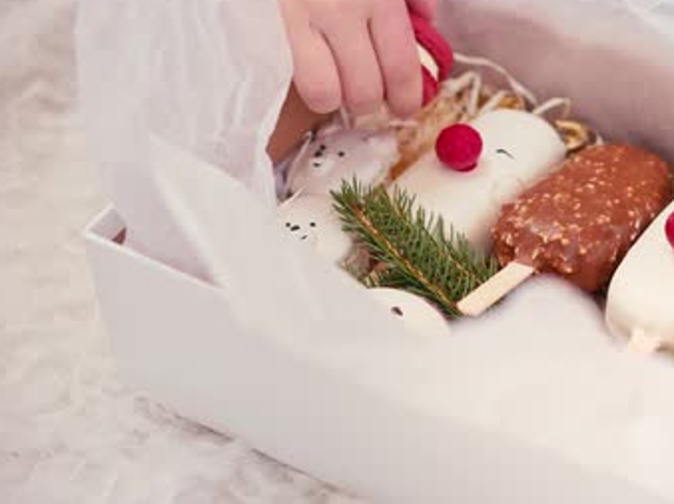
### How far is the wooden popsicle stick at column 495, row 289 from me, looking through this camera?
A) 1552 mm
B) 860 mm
B

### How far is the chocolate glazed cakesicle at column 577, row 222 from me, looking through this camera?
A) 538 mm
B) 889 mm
B

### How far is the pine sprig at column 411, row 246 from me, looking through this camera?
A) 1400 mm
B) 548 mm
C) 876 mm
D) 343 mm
C

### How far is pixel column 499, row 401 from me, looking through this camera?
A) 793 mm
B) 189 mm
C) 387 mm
A

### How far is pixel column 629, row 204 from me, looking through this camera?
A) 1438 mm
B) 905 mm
B

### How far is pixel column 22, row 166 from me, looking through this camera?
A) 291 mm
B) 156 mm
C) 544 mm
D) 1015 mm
D

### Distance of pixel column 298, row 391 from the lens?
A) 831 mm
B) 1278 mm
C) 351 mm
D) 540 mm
A

